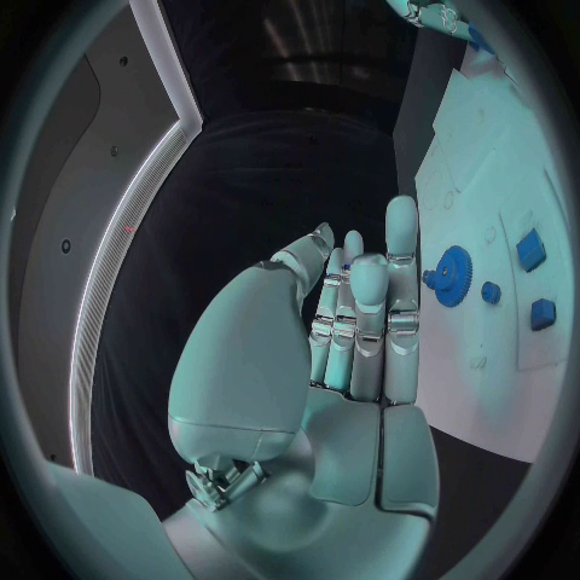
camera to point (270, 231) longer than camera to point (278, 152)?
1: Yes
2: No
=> 2
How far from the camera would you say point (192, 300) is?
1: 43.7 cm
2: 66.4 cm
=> 2
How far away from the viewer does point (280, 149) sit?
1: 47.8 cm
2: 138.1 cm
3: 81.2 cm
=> 3
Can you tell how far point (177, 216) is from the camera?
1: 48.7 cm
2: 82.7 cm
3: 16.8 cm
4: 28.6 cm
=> 2
